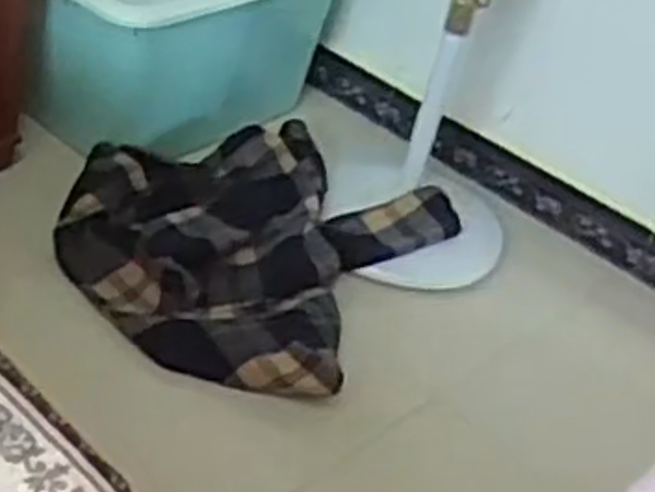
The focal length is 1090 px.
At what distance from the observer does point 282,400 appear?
1.748 metres

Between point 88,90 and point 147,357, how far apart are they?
556mm

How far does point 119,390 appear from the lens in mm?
1703

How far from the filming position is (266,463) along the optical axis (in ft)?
5.616

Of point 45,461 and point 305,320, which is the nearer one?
point 45,461

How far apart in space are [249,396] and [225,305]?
0.157 metres

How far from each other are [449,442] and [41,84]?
3.088ft

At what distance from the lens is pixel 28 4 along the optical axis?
1.818m

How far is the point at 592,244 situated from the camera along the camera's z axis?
217.4 centimetres

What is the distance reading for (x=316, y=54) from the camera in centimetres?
235.9

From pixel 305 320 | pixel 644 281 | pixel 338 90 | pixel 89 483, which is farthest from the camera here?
pixel 338 90

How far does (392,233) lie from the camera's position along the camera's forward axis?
1.993 metres

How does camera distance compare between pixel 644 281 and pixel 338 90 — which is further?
pixel 338 90

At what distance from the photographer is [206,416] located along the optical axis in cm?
172.1

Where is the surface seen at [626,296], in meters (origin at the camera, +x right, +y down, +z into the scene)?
(0.526, 0.088, 2.117)

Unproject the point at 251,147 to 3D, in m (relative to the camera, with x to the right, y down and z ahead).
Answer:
(-0.150, -0.190, 2.107)

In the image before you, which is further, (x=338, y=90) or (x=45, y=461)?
(x=338, y=90)

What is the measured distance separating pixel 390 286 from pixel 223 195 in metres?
0.346

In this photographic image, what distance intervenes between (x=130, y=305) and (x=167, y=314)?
0.213 feet

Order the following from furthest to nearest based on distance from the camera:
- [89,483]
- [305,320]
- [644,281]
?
[644,281] → [305,320] → [89,483]

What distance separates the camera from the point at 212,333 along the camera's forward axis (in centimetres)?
172.8

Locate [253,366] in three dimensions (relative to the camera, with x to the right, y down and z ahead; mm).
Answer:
(-118, 183, 1685)

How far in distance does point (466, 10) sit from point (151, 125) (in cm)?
64.6
